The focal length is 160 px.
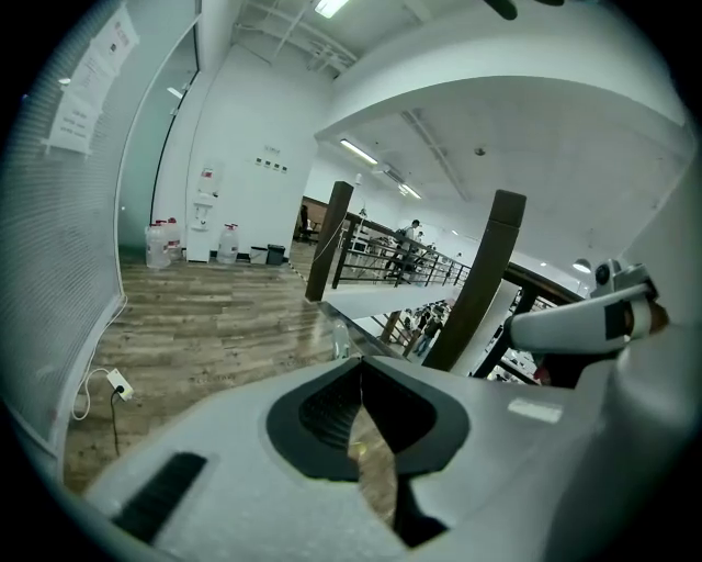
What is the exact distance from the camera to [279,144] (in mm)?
1906

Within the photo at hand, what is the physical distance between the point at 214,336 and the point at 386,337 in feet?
10.144

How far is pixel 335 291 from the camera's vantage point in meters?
2.009

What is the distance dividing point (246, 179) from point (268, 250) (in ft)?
3.587

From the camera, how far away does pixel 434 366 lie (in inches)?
30.34

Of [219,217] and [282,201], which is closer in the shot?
[219,217]

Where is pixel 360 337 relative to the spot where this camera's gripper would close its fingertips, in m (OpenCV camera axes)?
(0.032, 0.514, 1.347)

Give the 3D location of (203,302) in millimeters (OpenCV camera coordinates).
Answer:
(-1317, 234, 1128)

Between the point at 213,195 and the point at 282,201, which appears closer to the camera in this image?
the point at 213,195

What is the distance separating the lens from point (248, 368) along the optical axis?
2.624 feet

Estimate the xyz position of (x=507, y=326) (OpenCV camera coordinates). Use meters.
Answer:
(0.671, 0.227, 0.567)

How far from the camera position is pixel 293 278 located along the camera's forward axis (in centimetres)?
225.4

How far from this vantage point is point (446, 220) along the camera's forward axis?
17.185 ft

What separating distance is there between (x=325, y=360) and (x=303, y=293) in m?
1.021

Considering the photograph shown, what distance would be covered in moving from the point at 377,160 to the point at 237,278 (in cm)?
470.1

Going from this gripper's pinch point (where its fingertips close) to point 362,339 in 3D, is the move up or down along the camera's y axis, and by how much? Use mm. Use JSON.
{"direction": "down", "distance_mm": 528}

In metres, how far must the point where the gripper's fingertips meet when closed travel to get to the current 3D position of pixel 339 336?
0.196

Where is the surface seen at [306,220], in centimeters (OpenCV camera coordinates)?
(-150.9, -169.6, 482.3)

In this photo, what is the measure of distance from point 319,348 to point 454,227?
19.028 feet

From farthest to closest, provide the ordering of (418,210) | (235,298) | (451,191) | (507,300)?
(418,210)
(451,191)
(235,298)
(507,300)

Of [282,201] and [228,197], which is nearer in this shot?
[228,197]

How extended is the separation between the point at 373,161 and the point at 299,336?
4.608m

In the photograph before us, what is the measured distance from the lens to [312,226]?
513.4cm

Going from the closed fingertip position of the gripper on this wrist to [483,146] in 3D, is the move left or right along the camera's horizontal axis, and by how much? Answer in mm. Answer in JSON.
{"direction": "right", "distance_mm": 2548}

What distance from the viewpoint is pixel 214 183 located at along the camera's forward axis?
156.3 centimetres

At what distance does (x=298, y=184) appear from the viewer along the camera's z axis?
237.5cm

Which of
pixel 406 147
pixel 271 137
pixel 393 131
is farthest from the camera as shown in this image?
pixel 406 147
